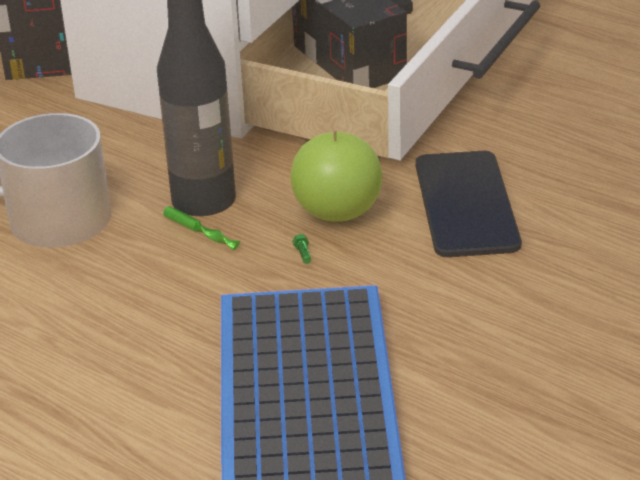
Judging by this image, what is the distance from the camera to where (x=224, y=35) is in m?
1.372

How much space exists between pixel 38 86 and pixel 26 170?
0.993 ft

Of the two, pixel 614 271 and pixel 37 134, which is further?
pixel 37 134

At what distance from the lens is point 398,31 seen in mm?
1459

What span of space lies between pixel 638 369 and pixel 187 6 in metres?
0.472

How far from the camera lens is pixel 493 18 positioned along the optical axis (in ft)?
4.974

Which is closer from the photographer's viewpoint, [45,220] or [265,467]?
[265,467]

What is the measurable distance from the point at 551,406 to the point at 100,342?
364mm

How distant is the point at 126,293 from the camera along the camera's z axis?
1.237 metres

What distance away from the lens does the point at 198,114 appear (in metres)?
1.264

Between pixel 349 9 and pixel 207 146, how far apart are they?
26.2 centimetres

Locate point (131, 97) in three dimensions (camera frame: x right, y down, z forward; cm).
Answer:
(-19.0, -14.3, 147.2)

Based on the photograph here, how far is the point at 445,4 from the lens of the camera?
1.627m

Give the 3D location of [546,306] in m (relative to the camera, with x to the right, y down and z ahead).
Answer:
(0.186, 0.055, 1.203)

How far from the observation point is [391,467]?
1.039 metres

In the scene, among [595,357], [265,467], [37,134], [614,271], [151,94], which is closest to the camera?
[265,467]

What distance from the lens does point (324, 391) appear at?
1.102 metres
